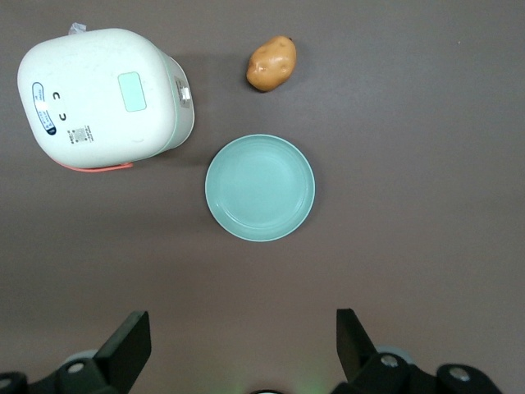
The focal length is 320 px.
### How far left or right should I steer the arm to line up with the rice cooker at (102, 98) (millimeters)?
left: 191 mm

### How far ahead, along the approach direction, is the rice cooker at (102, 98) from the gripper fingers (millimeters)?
247 mm

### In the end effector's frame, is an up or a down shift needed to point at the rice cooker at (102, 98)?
up

